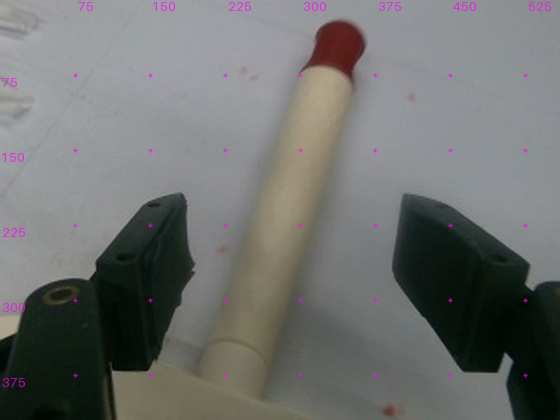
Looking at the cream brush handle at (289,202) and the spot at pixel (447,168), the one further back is the spot at pixel (447,168).
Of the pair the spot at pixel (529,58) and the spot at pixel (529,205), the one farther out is the spot at pixel (529,58).
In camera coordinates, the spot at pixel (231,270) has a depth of 135 mm.
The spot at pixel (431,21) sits 195 mm from the camera.
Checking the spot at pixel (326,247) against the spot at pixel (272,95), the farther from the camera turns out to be the spot at pixel (272,95).
